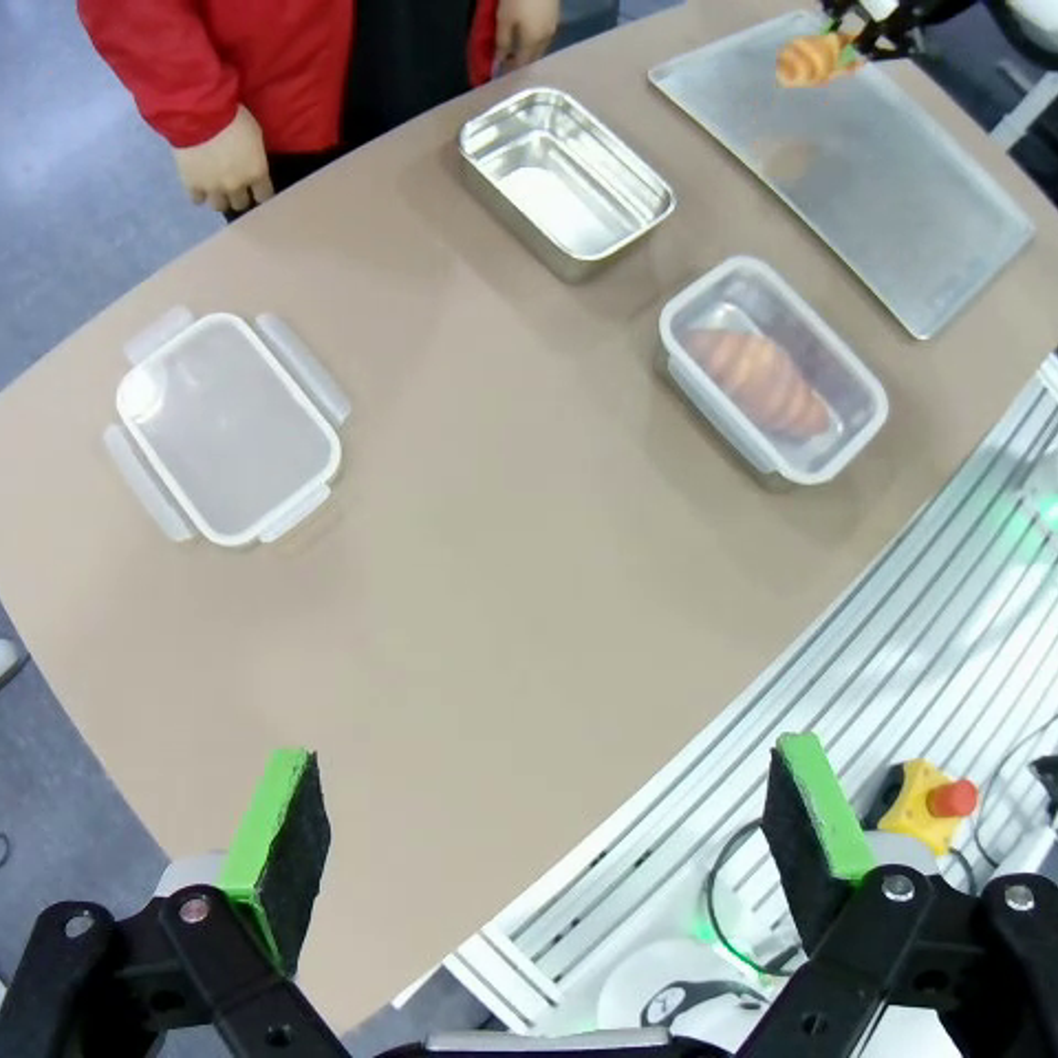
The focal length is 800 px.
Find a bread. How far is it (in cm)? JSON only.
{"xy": [759, 375], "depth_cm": 66.8}
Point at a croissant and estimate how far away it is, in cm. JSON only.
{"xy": [807, 60], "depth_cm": 65.5}
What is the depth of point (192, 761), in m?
0.539
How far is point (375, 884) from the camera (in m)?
0.538
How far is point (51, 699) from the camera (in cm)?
128.5
